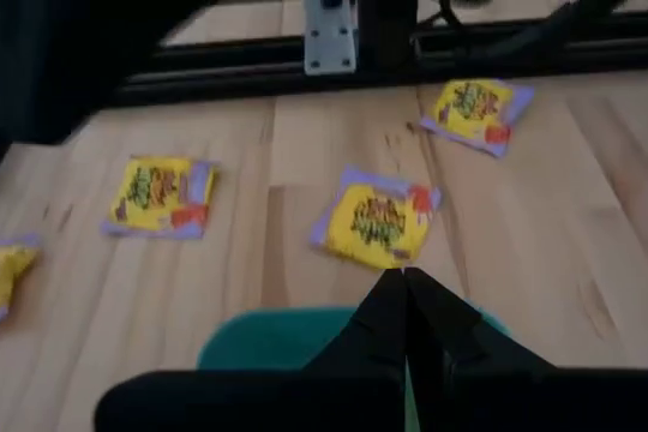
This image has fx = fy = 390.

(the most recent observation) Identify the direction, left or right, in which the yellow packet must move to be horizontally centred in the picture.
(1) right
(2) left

(1) right

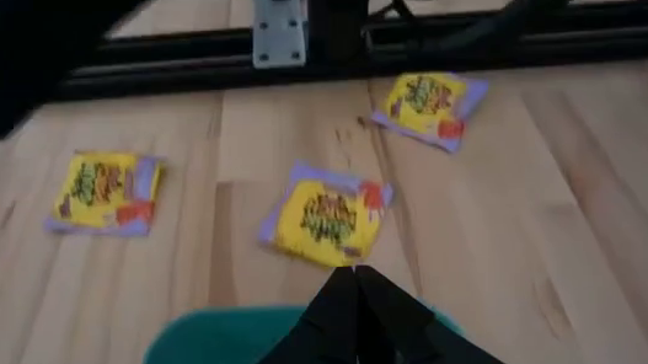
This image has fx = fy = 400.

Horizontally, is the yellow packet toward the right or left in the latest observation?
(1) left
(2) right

(1) left

